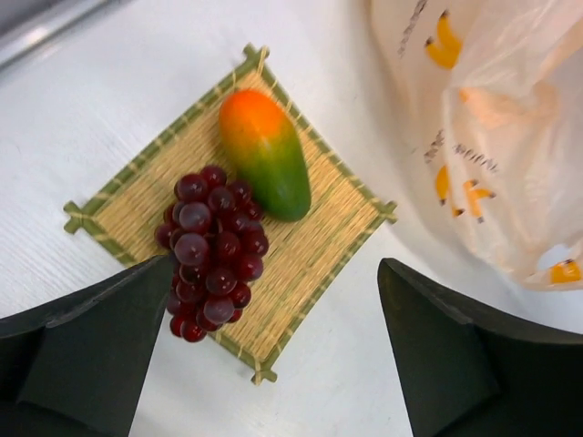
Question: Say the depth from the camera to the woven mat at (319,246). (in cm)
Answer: 35.8

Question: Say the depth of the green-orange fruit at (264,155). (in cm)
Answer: 27.6

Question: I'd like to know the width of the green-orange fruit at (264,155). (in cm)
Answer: 5.8

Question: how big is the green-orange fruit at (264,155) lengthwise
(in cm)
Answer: 11.7

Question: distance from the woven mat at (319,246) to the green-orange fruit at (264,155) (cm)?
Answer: 12.2

